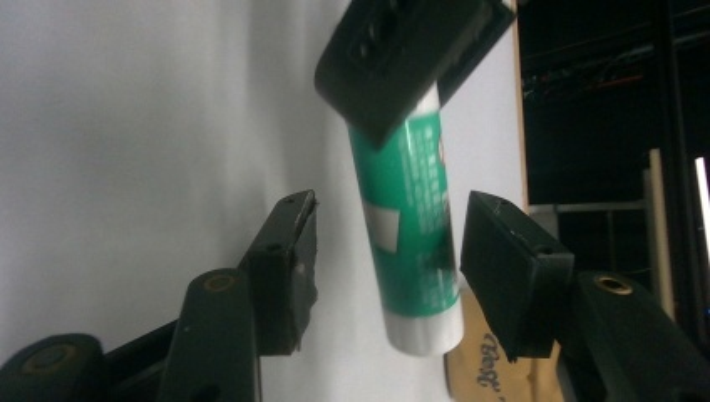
Is the point at [591, 87] farther from the camera than the point at [414, 144], or is it the other way around? Answer: The point at [591, 87]
Find the distance between the point at [414, 144] and the point at [139, 143]. I need it in meters. Answer: Around 0.082 meters
Looking at this photo, what's the depth of the point at [521, 275] (meters)? Answer: Around 0.075 meters
Estimate the distance that separates the point at [396, 67] and the point at [521, 275]. I need it in meters. Answer: Around 0.050 meters
From the camera, how far is the point at [111, 221] (meters)? Answer: Around 0.103 meters
Give me the depth of the point at [64, 223]. I need it in meters. Answer: Around 0.094 meters
Measure the straight-line distance from the point at [591, 87] to the point at [64, 223]. I need it in meters. Answer: Around 2.206 meters
So which is further, the point at [139, 143] or the point at [396, 67]? Answer: The point at [139, 143]
